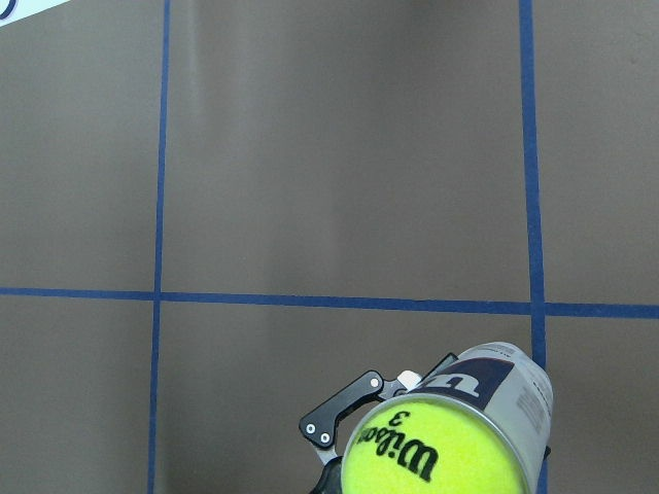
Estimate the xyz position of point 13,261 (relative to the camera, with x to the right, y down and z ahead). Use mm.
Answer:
(-443, 24, 665)

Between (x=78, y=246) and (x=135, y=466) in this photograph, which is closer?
(x=135, y=466)

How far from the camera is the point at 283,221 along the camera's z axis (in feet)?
1.57

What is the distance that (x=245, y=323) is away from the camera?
491 millimetres

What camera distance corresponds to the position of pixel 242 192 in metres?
0.50

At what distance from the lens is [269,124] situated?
49.5cm

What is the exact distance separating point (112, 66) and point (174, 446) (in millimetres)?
468

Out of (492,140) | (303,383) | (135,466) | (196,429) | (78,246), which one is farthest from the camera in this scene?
(78,246)

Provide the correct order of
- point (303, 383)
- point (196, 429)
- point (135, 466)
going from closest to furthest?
point (303, 383) → point (196, 429) → point (135, 466)

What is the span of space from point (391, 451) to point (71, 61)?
26.91 inches

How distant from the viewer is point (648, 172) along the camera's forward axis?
34.7cm

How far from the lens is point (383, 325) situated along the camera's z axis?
16.79 inches

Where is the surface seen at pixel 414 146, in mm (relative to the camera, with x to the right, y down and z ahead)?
(76, -88, 425)

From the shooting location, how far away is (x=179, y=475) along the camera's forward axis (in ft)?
1.69

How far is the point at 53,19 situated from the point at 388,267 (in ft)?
1.98

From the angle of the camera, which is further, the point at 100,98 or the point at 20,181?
the point at 20,181

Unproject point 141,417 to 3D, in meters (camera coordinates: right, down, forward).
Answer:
(-0.215, 0.197, 0.543)

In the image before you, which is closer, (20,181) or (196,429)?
(196,429)

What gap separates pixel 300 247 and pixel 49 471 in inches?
17.97

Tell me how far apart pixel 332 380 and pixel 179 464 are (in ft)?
0.69

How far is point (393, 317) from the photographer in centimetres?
42.3

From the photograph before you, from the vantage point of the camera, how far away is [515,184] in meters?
0.39

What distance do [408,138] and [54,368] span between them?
20.96 inches
